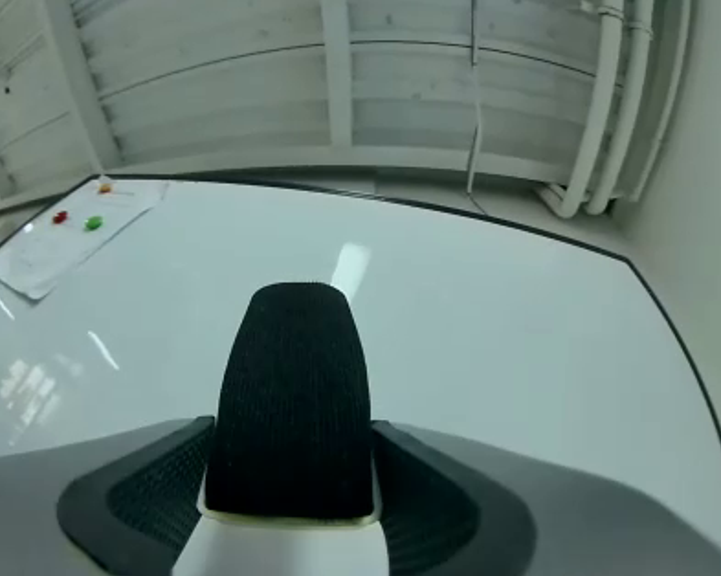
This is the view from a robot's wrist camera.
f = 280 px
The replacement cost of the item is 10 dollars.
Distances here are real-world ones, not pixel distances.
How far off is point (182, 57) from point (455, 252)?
approx. 1834 mm

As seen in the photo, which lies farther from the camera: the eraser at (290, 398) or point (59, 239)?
point (59, 239)

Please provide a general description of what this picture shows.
A gripper holds a black, ribbed object with a pale base in front of a large white board, to which sheets of paper are attached with coloured magnets.

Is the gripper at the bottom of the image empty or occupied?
The gripper is occupied.

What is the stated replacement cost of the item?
10 dollars

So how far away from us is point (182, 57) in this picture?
approx. 1093 mm

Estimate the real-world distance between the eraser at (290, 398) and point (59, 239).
approx. 462 mm

